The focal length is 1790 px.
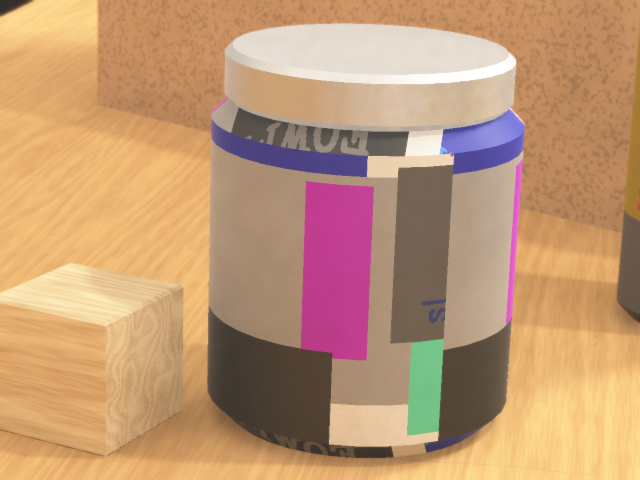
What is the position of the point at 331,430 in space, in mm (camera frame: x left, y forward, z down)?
(-3, 477, 51)

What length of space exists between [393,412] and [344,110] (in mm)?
83

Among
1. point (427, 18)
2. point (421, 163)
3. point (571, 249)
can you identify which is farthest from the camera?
point (427, 18)

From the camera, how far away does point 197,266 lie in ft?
2.120

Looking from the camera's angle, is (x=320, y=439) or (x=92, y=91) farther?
(x=92, y=91)

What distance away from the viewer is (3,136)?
2.716 feet

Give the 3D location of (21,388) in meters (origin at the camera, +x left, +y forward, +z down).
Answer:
(0.081, 0.487, 0.040)

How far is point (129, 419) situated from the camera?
0.487m

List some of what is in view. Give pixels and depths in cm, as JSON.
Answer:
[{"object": "jar", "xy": [363, 237], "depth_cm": 46.1}]

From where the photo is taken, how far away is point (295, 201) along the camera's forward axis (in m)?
0.463

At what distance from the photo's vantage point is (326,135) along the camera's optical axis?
45.9 centimetres

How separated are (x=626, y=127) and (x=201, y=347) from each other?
0.219 metres

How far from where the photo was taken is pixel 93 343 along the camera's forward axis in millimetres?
472

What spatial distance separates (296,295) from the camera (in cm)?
47.0

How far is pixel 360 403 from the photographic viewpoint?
47.4 cm

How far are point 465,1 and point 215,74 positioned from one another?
0.152 meters

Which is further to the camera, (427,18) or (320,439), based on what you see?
(427,18)

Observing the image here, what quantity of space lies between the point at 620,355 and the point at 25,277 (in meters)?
0.209
